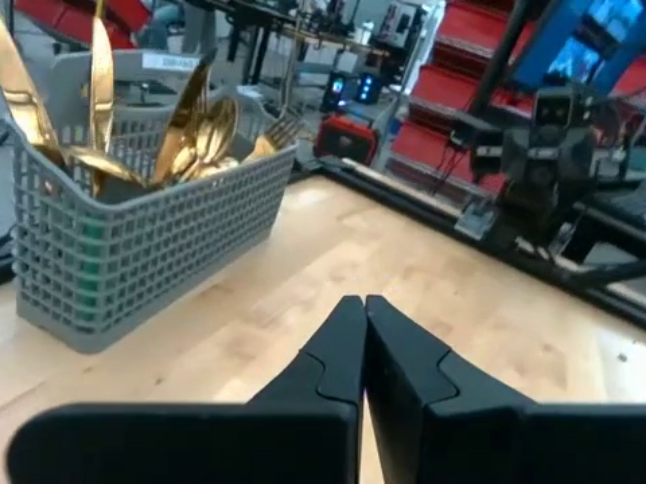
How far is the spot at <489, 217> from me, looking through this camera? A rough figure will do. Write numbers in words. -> seven hundred eighty-one millimetres
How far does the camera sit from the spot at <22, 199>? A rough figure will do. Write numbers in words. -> two hundred ninety-five millimetres
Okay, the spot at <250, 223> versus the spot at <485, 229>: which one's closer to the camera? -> the spot at <250, 223>
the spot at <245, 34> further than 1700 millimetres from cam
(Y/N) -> Y
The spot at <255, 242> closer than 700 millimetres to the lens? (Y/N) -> Y
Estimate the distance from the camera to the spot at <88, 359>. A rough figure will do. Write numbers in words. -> three hundred thirty-four millimetres
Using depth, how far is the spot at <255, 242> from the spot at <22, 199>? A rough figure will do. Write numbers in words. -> two hundred eighty-four millimetres
